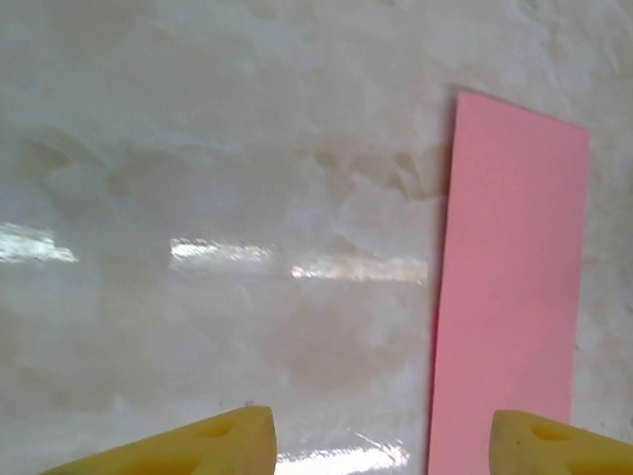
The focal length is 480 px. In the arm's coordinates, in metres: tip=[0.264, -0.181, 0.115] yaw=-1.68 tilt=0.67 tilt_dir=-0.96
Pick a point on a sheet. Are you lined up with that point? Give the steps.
Sheet: at (509, 302)
Going straight down, the gripper lands at: (245, 339)
Offset right in the picture ~ 0.132 m
Offset up in the picture ~ 0.007 m
Picture right, in the arm's axes = (cos(yaw), sin(yaw)) = (cos(-1.68), sin(-1.68)) = (-0.109, -0.994)
Picture up, in the arm's axes = (-sin(yaw), cos(yaw)) = (0.994, -0.109)
Move = offset right * picture right + offset up * picture up = 0.132 * (-0.109, -0.994) + 0.007 * (0.994, -0.109) = (-0.007, -0.132) m
Goal = tip + move = (0.264, -0.181) + (-0.007, -0.132) = (0.257, -0.313) m
Distance to move = sqrt((-0.007)**2 + (-0.132)**2) = 0.132 m
Lined up (within 0.02 m)? 0.132 >= 0.02, so no
